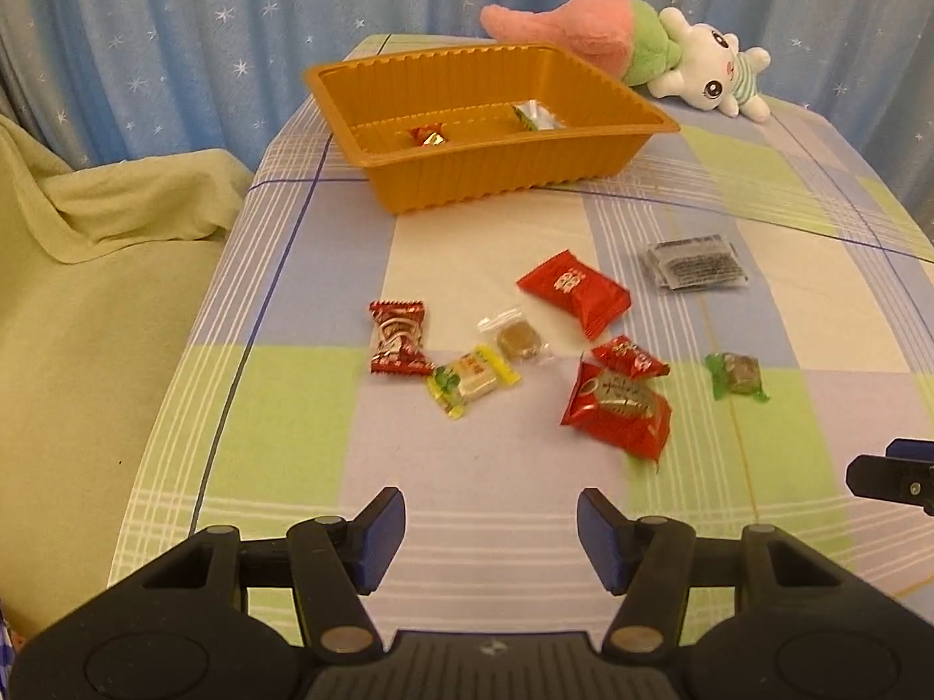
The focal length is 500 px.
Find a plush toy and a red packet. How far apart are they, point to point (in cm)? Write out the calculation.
Plush toy: at (713, 75), depth ≈ 49.4 cm
Red packet: at (610, 405), depth ≈ 24.2 cm
Difference across the image ≈ 45.0 cm
Depth difference = 49.4 − 24.2 = 25.2 cm
Distance = √(difference across the image² + depth difference²) = √(45.0² + 25.2²) = 51.6 cm
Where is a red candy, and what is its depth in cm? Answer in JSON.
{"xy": [565, 282], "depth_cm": 30.1}
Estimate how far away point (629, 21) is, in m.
0.449
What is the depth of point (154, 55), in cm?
64.2
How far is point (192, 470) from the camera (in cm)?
23.0
